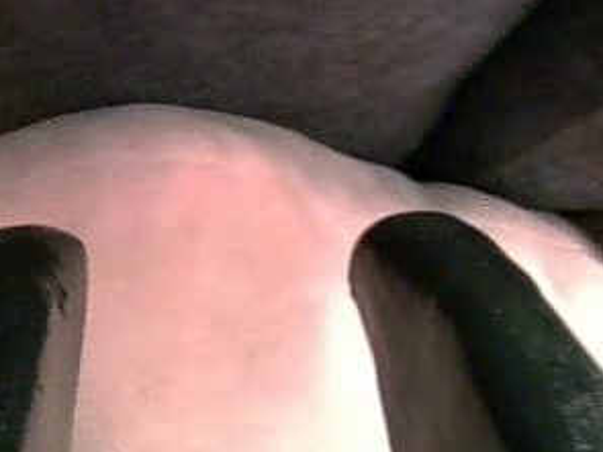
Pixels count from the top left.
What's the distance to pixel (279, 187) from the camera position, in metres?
0.187

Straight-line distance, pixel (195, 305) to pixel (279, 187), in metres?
0.033

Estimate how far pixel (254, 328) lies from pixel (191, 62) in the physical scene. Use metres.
0.058

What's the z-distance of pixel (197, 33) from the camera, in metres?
0.159

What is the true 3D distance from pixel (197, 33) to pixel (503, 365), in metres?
0.108

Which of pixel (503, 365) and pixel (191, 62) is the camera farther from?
pixel (191, 62)

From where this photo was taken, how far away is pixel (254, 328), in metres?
0.179

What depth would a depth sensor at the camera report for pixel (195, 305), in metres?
0.177

